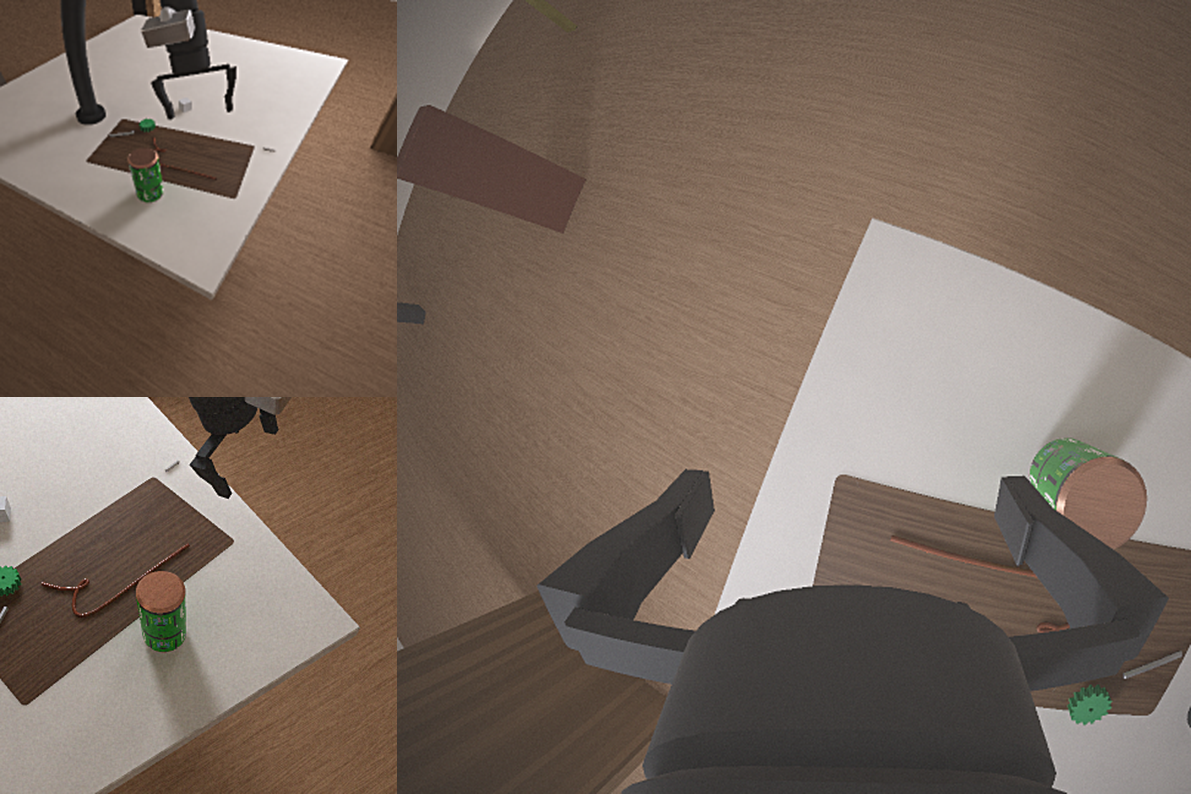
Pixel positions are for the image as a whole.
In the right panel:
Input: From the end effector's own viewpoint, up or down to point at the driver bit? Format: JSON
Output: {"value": "down"}
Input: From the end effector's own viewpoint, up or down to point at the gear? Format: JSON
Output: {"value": "down"}
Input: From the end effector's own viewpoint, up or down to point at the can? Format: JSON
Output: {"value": "down"}
